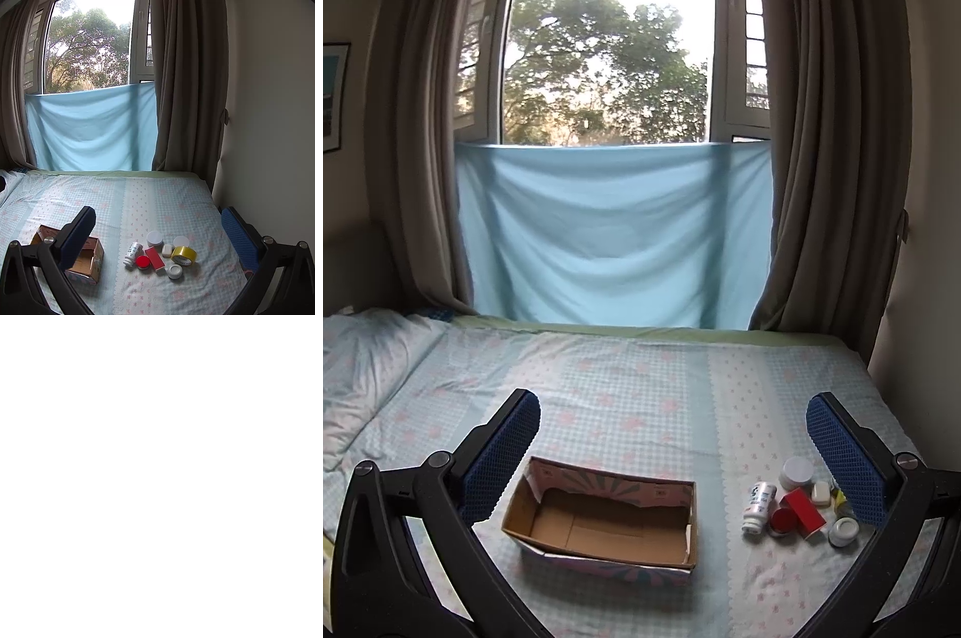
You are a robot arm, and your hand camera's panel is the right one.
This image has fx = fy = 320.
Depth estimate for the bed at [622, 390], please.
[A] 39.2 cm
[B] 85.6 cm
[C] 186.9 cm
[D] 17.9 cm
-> B
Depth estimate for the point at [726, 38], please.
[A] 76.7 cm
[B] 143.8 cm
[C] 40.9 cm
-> A
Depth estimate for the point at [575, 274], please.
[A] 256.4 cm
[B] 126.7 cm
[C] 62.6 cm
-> B
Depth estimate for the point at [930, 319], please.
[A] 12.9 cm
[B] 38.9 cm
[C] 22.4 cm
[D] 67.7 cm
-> D
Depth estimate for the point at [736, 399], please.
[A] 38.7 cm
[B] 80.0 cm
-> B
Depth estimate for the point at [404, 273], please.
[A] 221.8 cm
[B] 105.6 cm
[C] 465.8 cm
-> B
